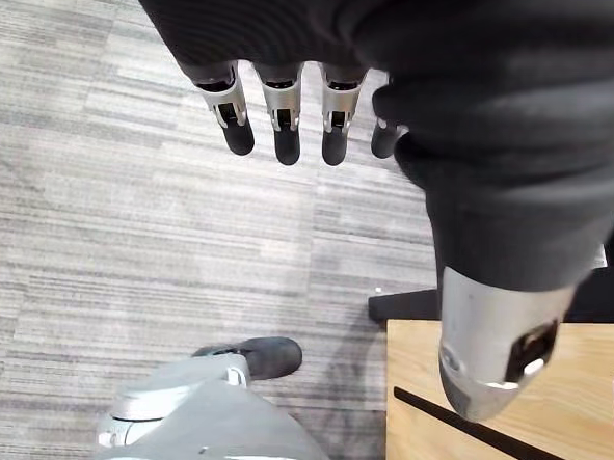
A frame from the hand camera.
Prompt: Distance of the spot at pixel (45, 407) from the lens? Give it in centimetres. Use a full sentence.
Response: In this image, the depth of the spot at pixel (45, 407) is roughly 51.0 cm.

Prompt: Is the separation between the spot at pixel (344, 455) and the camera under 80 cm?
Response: yes

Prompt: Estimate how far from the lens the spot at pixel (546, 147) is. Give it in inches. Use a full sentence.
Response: The spot at pixel (546, 147) appears at a camera distance of 1.8 in.

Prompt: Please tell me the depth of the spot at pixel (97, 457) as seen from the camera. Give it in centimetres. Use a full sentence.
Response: The spot at pixel (97, 457) appears at a camera distance of 16.7 cm.

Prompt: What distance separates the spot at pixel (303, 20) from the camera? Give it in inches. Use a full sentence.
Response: The spot at pixel (303, 20) is at a depth of 2.6 in.

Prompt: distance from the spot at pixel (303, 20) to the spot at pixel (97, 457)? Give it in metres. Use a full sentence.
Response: The distance of the spot at pixel (303, 20) from the spot at pixel (97, 457) is about 0.222 m.

